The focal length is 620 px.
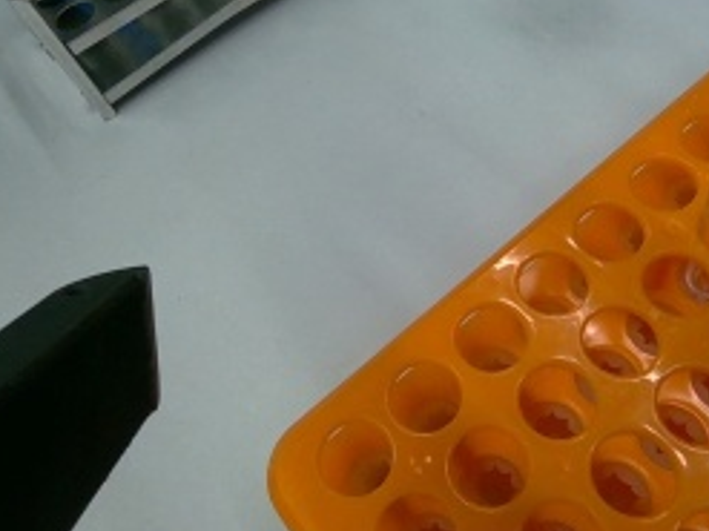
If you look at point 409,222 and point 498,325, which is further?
point 409,222

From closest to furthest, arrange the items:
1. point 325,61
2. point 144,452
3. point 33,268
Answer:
point 144,452 → point 33,268 → point 325,61

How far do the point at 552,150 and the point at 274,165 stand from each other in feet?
0.380

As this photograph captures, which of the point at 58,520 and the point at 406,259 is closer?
the point at 58,520

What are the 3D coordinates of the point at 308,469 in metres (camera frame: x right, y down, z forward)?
(-0.011, 0.049, 0.153)

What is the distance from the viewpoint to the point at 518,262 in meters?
0.167

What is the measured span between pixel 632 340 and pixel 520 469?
0.142 ft

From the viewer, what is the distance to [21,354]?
0.227 ft

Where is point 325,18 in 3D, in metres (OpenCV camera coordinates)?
(-0.014, -0.124, 0.308)

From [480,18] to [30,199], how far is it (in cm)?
22.4

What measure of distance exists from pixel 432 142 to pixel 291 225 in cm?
6.8

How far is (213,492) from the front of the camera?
0.672ft

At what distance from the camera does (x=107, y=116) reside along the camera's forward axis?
0.301 metres

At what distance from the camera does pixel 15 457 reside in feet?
0.215

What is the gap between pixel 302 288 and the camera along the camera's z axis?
0.771 feet

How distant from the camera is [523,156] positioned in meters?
0.243

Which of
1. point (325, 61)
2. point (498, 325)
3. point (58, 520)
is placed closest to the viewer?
point (58, 520)

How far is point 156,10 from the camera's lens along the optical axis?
0.296 m

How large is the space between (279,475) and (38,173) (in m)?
0.213

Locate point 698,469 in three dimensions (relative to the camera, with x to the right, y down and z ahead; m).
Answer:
(0.076, 0.045, 0.134)

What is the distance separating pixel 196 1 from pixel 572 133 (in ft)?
0.619

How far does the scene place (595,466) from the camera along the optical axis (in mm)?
141

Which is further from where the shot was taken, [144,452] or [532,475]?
[144,452]
